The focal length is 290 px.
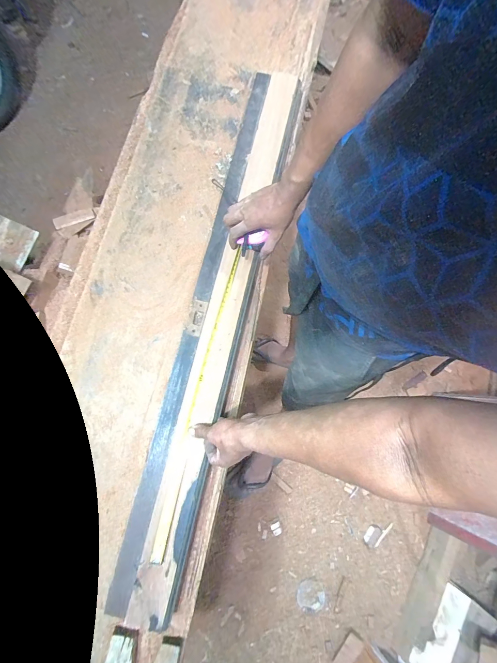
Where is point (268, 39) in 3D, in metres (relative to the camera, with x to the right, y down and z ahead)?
(0.056, -0.806, 0.811)

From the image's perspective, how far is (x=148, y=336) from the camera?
61.9 cm

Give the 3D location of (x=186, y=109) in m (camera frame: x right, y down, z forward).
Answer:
(-0.159, -0.567, 0.751)

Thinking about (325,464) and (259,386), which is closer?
(325,464)

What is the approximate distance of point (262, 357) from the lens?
1.25 m

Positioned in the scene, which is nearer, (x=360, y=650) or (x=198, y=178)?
(x=198, y=178)

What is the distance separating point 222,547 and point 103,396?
0.85 meters

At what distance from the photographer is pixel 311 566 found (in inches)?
42.20

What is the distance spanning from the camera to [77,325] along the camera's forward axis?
2.049 ft

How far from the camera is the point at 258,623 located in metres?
1.02

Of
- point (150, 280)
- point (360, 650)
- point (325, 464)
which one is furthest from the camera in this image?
point (360, 650)

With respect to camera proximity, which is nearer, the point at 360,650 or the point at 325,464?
the point at 325,464

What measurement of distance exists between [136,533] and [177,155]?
810mm

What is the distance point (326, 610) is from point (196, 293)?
47.67 inches

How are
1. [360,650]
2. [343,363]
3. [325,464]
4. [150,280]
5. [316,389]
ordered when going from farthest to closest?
1. [360,650]
2. [150,280]
3. [316,389]
4. [343,363]
5. [325,464]

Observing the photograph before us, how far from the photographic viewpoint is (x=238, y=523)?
43.59 inches

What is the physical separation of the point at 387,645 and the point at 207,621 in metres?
0.64

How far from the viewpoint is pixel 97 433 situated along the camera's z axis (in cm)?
57.4

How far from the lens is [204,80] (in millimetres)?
772

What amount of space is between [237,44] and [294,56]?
0.16 metres

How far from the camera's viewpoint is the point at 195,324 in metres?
0.59

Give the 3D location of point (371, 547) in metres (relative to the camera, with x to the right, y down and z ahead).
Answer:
(0.459, 0.809, 1.100)

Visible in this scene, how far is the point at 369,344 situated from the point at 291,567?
3.443ft
